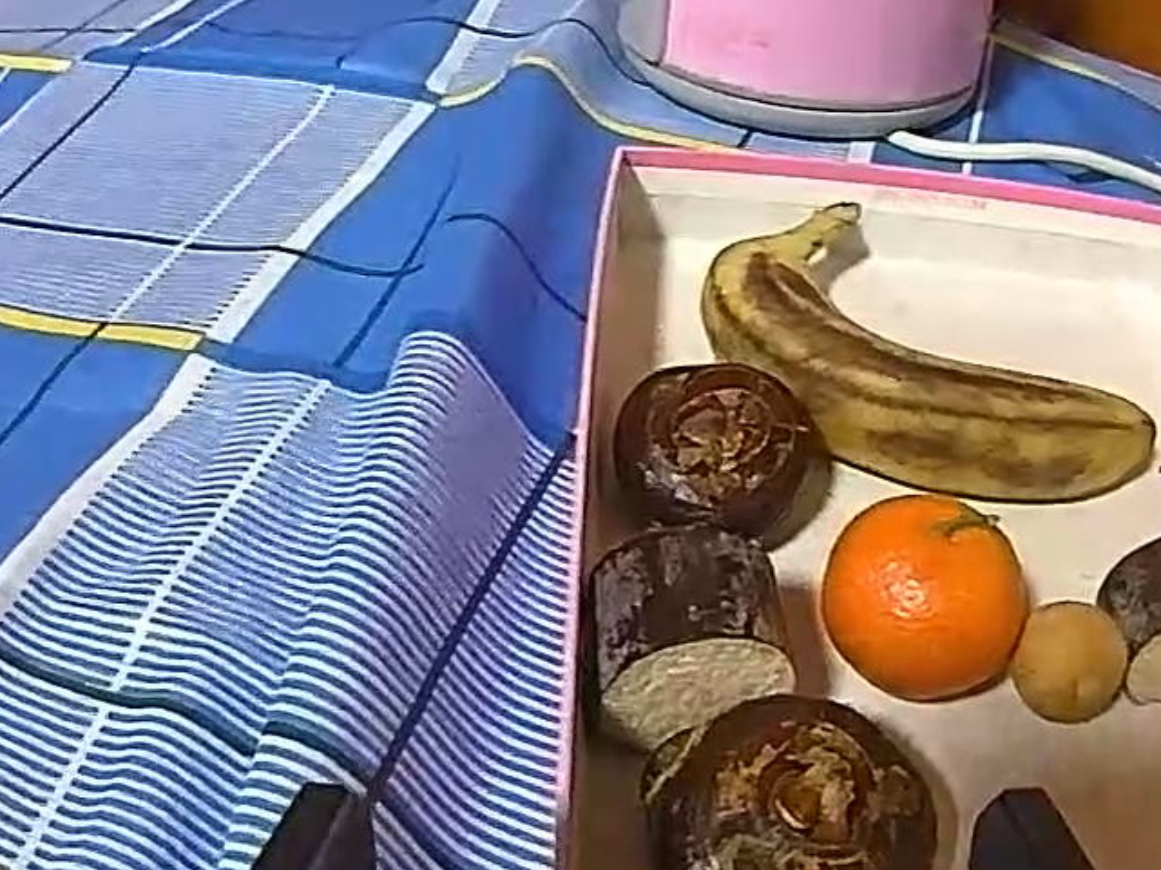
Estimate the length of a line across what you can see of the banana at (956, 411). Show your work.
Actual span ~ 10.7 cm
Opposite edges: (725, 249), (1083, 500)
Span in pixels = sqrt((1083 - 725)**2 + (500 - 249)**2) = 437 px
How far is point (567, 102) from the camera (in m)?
0.36
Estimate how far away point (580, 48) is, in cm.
38.7
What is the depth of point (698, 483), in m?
0.23
